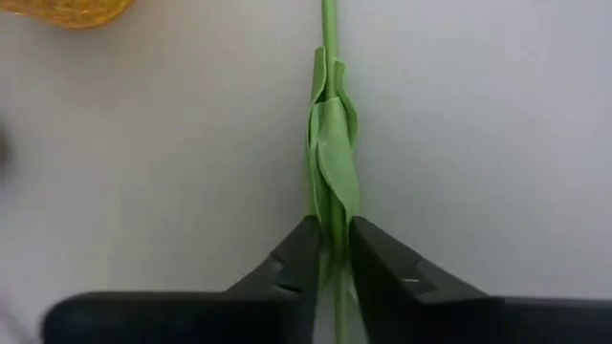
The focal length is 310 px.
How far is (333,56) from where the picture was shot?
0.099m

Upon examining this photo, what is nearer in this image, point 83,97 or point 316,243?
point 316,243

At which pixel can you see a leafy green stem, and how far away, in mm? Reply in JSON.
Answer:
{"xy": [333, 143], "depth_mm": 96}

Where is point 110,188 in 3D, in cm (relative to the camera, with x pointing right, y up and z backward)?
(-7.6, -0.6, -11.9)

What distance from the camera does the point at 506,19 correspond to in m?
0.093

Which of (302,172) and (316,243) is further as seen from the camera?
(302,172)

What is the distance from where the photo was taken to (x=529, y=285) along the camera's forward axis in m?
0.103

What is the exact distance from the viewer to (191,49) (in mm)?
107

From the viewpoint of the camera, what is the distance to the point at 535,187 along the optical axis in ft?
0.323

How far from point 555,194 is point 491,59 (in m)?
0.048

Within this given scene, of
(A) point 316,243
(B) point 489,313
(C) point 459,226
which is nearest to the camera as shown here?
(B) point 489,313

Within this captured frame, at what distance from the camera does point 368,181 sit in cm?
10.6

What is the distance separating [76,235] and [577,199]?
0.182 m

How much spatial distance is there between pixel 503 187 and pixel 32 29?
0.174 m

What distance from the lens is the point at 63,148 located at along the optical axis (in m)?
0.118

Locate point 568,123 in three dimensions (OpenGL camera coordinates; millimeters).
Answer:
(81, 16, -95)

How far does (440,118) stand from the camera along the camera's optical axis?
99 millimetres

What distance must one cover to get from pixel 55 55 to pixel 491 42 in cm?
15.0
